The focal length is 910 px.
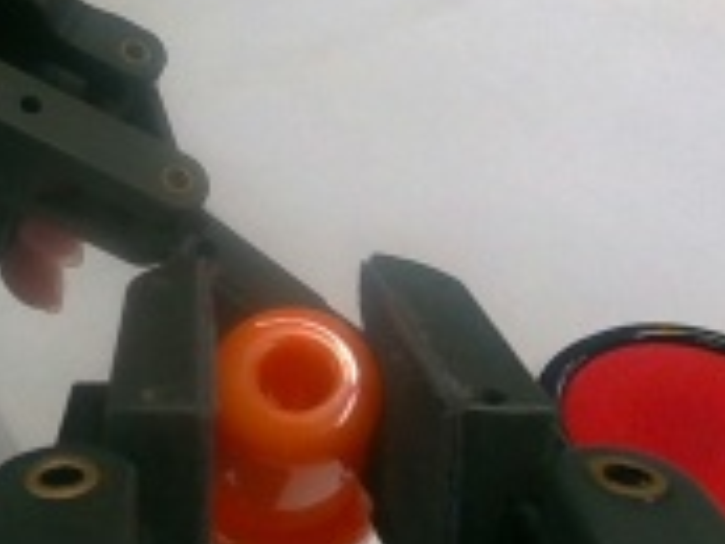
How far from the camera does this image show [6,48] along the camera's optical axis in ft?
0.422

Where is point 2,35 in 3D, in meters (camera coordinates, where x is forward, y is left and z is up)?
(0.127, 0.053, 0.035)

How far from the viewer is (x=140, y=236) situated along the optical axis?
13.1 centimetres

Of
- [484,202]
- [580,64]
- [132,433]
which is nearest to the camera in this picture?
[132,433]

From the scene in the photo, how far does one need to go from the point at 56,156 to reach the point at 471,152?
0.746ft

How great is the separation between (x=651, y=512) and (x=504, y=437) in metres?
0.011

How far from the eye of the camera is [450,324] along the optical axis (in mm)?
83

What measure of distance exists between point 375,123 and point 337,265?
8.5 cm

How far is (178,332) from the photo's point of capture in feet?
0.250

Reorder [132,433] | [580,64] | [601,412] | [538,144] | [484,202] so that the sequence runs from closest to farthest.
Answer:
[132,433] < [601,412] < [484,202] < [538,144] < [580,64]

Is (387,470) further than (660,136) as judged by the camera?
No

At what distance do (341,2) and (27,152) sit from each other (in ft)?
1.081

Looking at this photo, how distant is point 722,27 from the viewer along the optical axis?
40.4 cm

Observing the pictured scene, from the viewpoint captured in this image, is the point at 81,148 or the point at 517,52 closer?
the point at 81,148

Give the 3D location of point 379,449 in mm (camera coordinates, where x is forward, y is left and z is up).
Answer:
(86, -1, -16)

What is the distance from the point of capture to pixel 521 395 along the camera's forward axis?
0.073 meters

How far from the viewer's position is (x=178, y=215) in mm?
128

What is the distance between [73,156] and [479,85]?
0.268 m

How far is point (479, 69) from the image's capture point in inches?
14.91

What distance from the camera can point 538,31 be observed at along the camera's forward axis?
1.327 feet

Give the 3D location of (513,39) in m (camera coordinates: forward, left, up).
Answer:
(0.398, -0.061, 0.097)

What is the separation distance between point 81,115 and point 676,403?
160 mm

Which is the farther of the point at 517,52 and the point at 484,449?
the point at 517,52
